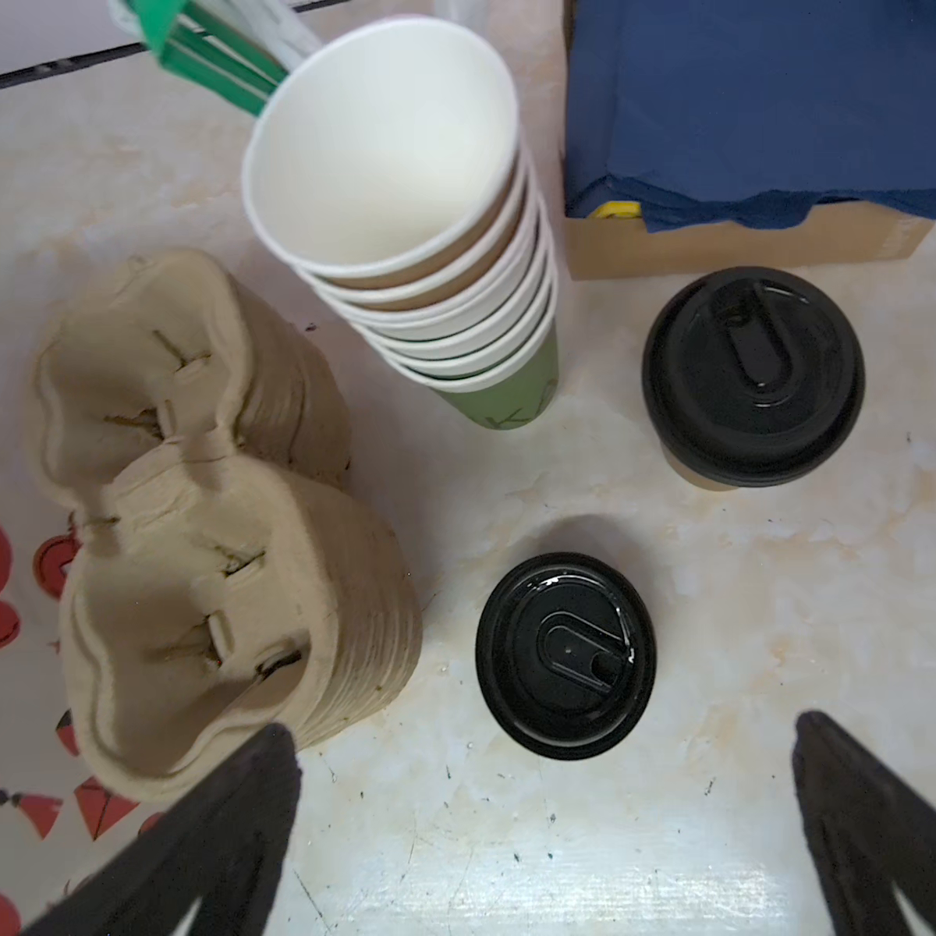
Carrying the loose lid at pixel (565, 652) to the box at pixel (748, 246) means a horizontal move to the right in the frame.
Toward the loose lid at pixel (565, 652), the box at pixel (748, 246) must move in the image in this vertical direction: down.
